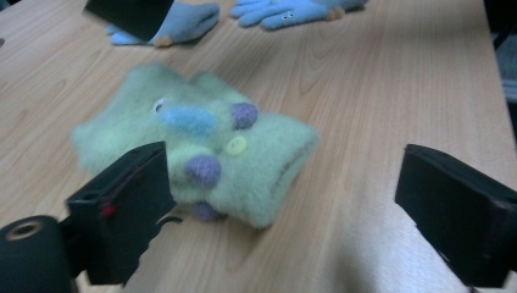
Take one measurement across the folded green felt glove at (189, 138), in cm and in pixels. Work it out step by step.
Real span: about 10.3 cm
Edge pixels: (108, 105), (293, 181)
Span in the image = sqrt((293 - 108)^2 + (181 - 105)^2) = 200 px
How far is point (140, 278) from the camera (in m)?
0.13
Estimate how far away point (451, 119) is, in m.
0.17
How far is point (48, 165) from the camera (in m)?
0.18
